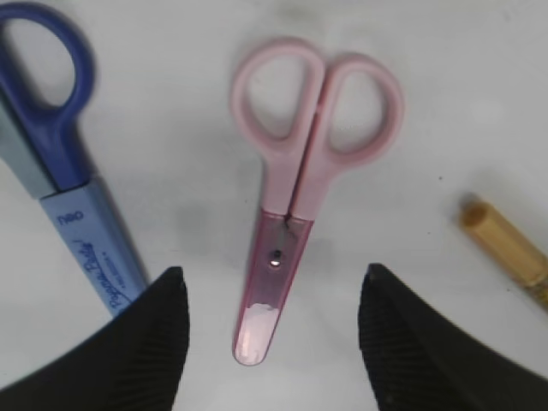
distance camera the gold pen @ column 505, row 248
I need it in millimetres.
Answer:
Around 140 mm
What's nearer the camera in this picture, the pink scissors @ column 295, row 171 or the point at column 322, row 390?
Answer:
The pink scissors @ column 295, row 171
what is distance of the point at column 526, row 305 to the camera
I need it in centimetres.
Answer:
Around 16.3 cm
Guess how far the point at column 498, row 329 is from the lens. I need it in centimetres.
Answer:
Around 16.7 cm
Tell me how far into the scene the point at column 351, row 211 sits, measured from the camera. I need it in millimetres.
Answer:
Around 145 mm
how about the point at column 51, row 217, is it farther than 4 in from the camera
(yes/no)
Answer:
Yes
